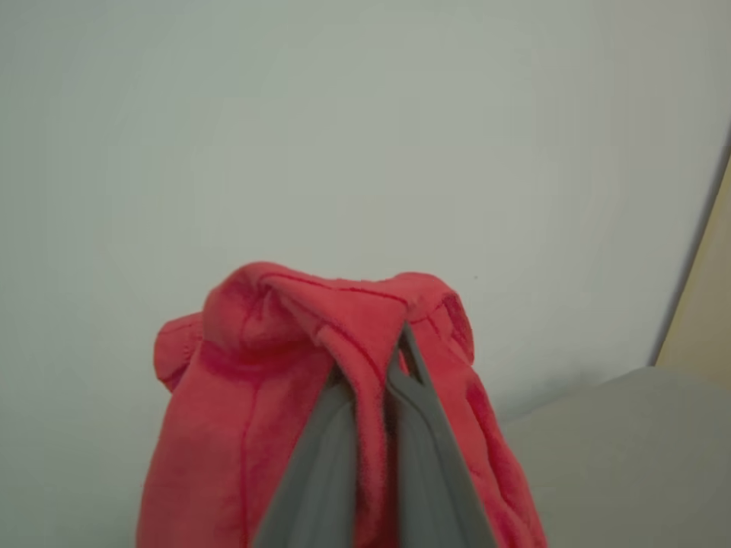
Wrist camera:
Q1. Give the depth of the point at (410, 119) relative to the camera. Answer in meters. No need to be exact. Answer in a sentence.
A1. In camera coordinates, the point at (410, 119) has a depth of 0.39 metres.

Q2. If you measured straight from the point at (87, 337) to the point at (410, 119) with a ruler, what would you get? Answer in meters. No need to be exact. Answer in a sentence.
A2. The Euclidean distance from the point at (87, 337) to the point at (410, 119) measures 0.36 metres.

Q3. I'd like the distance from the camera to the point at (11, 171). Answer in meters. No need to be exact. Answer in a sentence.
A3. The distance from the camera to the point at (11, 171) is 0.27 metres.

Q4. What's the z-distance of the point at (87, 337) from the camera? Answer in meters. No need to be exact. Answer in a sentence.
A4. The distance between the lens and the point at (87, 337) is 0.31 metres.

Q5. How far does the camera sit from the point at (672, 164)? Answer in meters. No need to be exact. Answer in a sentence.
A5. The point at (672, 164) sits 0.60 metres from the camera.

Q6. The point at (728, 105) closer than the point at (256, 195)? Yes or no?
A6. No

